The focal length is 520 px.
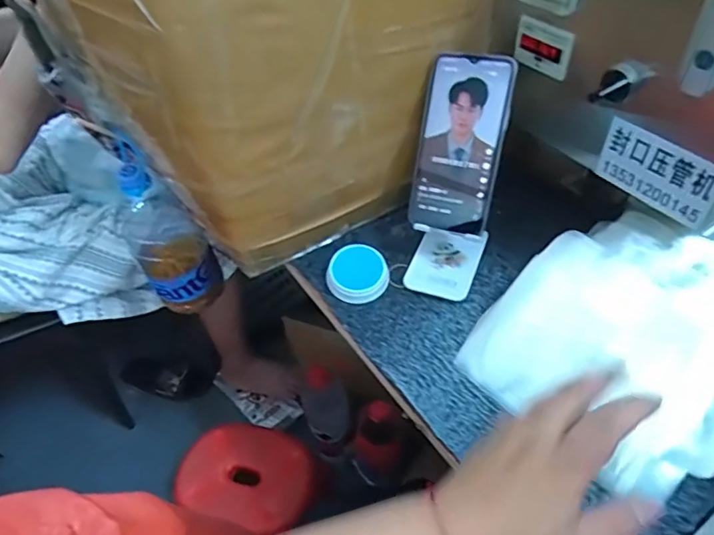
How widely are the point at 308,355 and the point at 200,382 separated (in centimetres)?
39.7

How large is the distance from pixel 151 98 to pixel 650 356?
477mm

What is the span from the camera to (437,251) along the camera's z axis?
0.553 m

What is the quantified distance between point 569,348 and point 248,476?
691 millimetres

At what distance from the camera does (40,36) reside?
51.5 centimetres

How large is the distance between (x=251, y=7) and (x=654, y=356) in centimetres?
42.2

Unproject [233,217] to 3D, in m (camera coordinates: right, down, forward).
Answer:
(-0.124, -0.050, 0.519)

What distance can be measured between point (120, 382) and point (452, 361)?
91.4 centimetres

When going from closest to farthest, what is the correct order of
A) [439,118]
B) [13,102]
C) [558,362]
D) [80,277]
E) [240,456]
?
[558,362], [439,118], [13,102], [80,277], [240,456]

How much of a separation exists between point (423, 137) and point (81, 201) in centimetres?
68.2

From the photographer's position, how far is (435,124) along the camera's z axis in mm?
489

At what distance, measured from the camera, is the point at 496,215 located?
2.007 feet

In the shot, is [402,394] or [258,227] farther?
[258,227]

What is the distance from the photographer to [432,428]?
430 millimetres

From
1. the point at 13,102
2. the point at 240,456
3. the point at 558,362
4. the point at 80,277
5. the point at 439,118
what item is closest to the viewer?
the point at 558,362

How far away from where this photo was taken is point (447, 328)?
499 mm

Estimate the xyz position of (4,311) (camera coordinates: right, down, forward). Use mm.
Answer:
(-582, 73, 856)

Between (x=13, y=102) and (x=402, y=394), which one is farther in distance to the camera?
(x=13, y=102)

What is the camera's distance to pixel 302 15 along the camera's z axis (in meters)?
0.411

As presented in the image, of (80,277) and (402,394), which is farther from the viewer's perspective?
(80,277)

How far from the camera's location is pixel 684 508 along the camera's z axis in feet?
1.217

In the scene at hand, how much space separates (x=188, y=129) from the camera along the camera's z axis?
18.40 inches

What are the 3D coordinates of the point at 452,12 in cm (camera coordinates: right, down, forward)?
(8.6, -23.0, 46.7)
